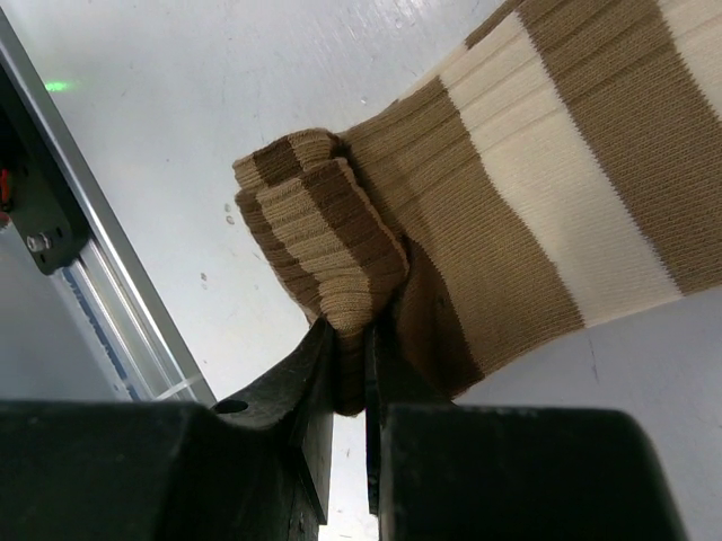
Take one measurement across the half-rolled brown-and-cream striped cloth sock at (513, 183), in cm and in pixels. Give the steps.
Physical size ≈ 7.6 cm
Endpoints: (457, 49), (574, 329)
Apparent size = sqrt((574 - 457)^2 + (329 - 49)^2) = 303 px
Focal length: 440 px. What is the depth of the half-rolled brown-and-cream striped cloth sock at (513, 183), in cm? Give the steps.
Depth = focal length * physical size / apparent size = 440 * 7.6 / 303 = 11.0 cm
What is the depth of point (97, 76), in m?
0.205
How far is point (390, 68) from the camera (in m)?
0.126
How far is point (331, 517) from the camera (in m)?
0.088
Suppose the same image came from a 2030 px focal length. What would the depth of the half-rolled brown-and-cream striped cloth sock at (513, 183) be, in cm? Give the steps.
Depth = focal length * physical size / apparent size = 2030 * 7.6 / 303 = 50.9 cm
